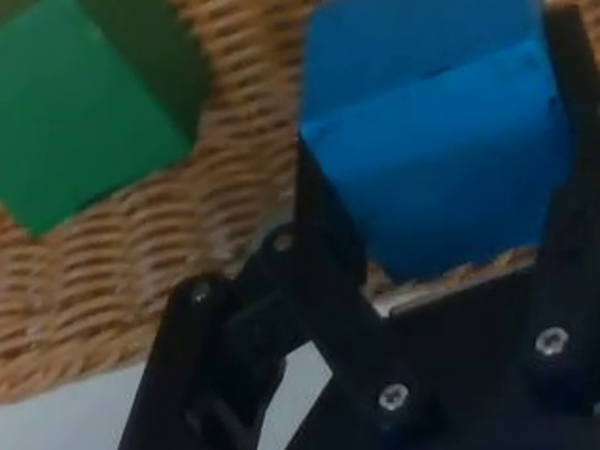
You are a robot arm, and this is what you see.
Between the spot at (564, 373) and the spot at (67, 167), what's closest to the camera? spot at (564, 373)
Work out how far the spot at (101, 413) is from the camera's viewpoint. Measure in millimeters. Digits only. 416
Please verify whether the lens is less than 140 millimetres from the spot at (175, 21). No
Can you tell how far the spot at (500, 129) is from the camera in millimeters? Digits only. 195
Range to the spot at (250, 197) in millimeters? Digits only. 327
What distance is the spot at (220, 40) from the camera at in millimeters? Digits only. 316
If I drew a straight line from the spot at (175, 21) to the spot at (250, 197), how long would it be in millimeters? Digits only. 54
